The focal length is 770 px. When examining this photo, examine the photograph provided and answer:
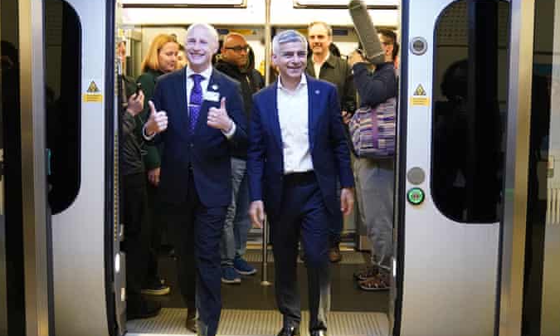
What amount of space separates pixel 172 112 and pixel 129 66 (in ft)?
9.90

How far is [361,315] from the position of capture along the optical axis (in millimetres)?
5045

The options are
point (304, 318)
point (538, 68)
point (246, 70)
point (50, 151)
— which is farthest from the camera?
point (246, 70)

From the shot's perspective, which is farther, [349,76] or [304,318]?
[349,76]

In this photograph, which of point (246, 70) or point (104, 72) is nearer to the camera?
point (104, 72)

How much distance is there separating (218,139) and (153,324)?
4.38 ft

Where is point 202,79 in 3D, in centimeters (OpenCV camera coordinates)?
(-43, -49, 428)

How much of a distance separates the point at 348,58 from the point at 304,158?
10.0 feet

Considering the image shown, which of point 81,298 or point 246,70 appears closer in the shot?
point 81,298

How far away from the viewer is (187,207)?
168 inches

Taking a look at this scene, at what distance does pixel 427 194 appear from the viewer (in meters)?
4.10

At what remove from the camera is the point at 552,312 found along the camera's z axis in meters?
3.56

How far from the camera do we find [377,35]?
483cm

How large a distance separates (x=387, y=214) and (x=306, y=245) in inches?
45.1

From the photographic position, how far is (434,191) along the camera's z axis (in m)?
4.10

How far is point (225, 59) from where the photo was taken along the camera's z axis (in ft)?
19.6

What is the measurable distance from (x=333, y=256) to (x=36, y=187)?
3.66 metres

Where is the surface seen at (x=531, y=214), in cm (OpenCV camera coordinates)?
(112, 21, 348)

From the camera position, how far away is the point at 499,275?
368 cm

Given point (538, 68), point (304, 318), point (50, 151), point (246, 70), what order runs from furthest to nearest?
point (246, 70) → point (304, 318) → point (50, 151) → point (538, 68)

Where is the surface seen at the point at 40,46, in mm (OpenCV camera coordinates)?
(-1115, -567, 3560)

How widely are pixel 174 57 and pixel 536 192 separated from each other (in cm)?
286

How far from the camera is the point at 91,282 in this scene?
163 inches
